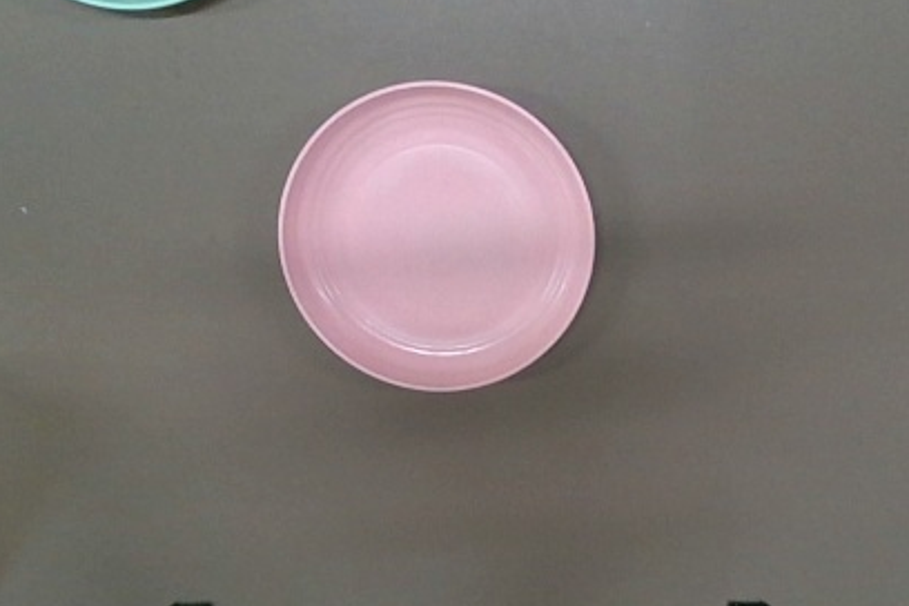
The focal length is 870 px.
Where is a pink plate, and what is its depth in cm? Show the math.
Pixel: (435, 212)
Edge pixels: (279, 236), (593, 236)
Size in pixels = 593 - 279 = 314 px
Real size ≈ 19.6 cm
Distance from the camera = focal length × real size / size in pixels = 870 × 19.6 / 314 = 54.3 cm
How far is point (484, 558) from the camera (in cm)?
62.5
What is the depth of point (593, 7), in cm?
52.6
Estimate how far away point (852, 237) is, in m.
0.562
